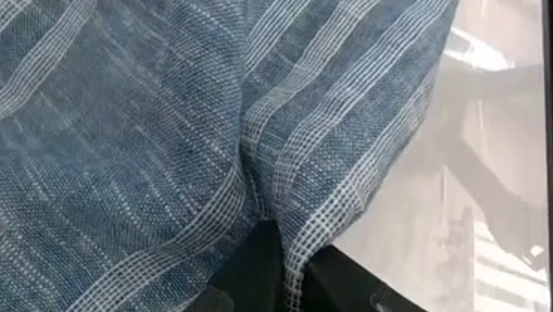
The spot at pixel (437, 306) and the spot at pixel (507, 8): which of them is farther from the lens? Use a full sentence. Checking the spot at pixel (437, 306) against the spot at pixel (507, 8), the farther from the camera turns out to be the spot at pixel (507, 8).
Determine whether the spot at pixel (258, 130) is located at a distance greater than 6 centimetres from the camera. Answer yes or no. yes
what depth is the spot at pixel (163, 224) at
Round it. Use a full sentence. The depth at the spot at pixel (163, 224) is 12 centimetres.
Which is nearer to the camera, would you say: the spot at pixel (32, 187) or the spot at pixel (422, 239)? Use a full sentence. Of the spot at pixel (422, 239) and the spot at pixel (32, 187), the one nearer the lens is the spot at pixel (32, 187).
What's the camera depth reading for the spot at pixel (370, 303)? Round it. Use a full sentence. From where the picture was taken, the spot at pixel (370, 303) is about 7 centimetres away.
